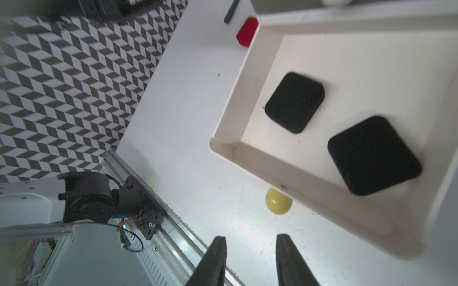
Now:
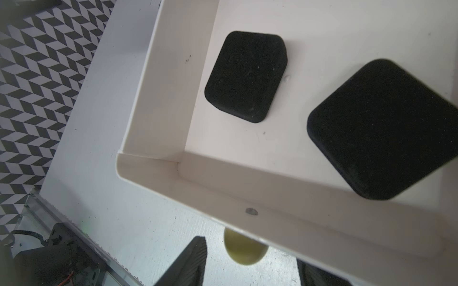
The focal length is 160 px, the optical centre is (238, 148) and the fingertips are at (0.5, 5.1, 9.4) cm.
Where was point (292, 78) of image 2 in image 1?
[325, 109]
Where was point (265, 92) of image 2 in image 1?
[305, 117]
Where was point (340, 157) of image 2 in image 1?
[342, 167]
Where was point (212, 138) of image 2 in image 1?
[262, 137]
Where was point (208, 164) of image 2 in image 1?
[258, 154]
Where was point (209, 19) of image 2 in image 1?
[272, 54]
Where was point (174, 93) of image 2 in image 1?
[243, 104]
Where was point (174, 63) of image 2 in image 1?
[247, 85]
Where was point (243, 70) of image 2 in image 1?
[293, 100]
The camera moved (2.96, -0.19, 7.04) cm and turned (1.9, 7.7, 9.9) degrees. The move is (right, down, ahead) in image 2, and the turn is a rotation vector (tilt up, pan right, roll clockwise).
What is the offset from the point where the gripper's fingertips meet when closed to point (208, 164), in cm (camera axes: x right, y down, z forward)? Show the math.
In image 1: (258, 154)
Lens distortion: small
With the camera's turn undone = (258, 154) rotated by (-1.9, -7.7, -9.9) degrees = (238, 158)
Parallax in x = 238 - 208 = 30 px
Pixels from centre = 238 - 238 = 0 px
Depth = (focal length · move right - pixels from centre · move ahead) / parallax = (160 · 2.96 - 0 · 7.04) / 30 = (473.6 - 0) / 30 = 473.6 / 30 = 15.8 cm
Right of the camera = (x - centre x) · depth / focal length = (208 - 238) · 15.8 / 160 = -3.0 cm
Down from the camera = (y - centre y) · depth / focal length = (164 - 148) · 15.8 / 160 = 1.6 cm
From the fingertips = (right, down, depth) - fingertips = (-3.0, 1.6, 15.8) - (0.5, 5.1, 9.4) = (-3.5, -3.5, 6.4) cm
Would closing now pinch that exact spot? no
